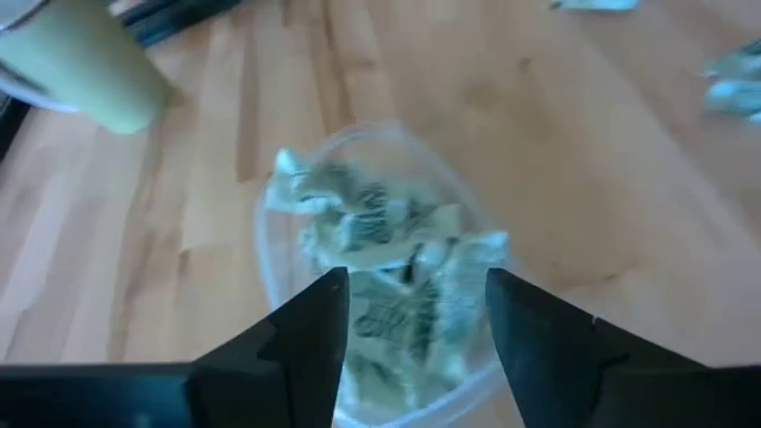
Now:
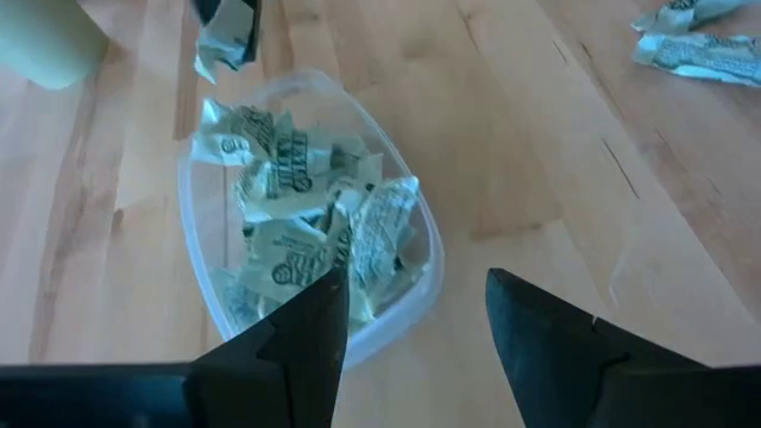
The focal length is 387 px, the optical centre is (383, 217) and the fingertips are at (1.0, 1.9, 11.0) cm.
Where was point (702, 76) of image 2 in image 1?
out of view
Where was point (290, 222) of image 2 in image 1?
[371, 274]
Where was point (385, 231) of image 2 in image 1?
[474, 287]
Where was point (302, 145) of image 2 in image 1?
[382, 198]
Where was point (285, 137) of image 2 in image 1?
[368, 189]
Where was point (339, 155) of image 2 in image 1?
[414, 205]
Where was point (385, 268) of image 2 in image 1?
[473, 325]
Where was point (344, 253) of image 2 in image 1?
[428, 307]
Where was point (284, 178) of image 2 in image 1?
[365, 230]
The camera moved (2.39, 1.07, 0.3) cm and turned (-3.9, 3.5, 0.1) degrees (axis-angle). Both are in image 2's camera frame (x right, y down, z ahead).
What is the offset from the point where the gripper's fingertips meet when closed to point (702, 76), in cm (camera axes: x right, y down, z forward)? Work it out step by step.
Same point in image 1: out of view, so can't triangulate
Depth ≈ 18.5 cm
Right of the camera ≈ 15.5 cm
Down from the camera ≈ -6.9 cm
Offset = (right, down, depth) - fingertips = (15.5, -6.9, 18.5) - (1.0, 1.9, 11.0) = (14.5, -8.8, 7.5) cm
If I closed now, would that point be between the fingertips? no
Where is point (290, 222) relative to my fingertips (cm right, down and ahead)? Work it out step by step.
Same point in image 1: (371, 274)
Lens distortion: small
Corrected for the turn = (371, 274) rotated by (3.9, -3.5, -0.1) degrees = (348, 248)
Parallax in x = 348 - 290 = 58 px
Pixels from centre = 348 - 383 = -35 px
Depth = (focal length × move right - pixels from centre × move ahead) / parallax = (387 × 2.39 - (-35) × 0.3) / 58 = (924.93 - (-10.5)) / 58 = 935.43 / 58 = 16.1 cm
Right of the camera = (x - centre x) × depth / focal length = (290 - 383) × 16.1 / 387 = -3.9 cm
Down from the camera = (y - centre y) × depth / focal length = (222 - 217) × 16.1 / 387 = 0.2 cm
Offset = (right, down, depth) - fingertips = (-3.9, 0.2, 16.1) - (1.0, 1.9, 11.0) = (-4.9, -1.7, 5.1) cm
If I closed now, would that point be between the fingertips? no
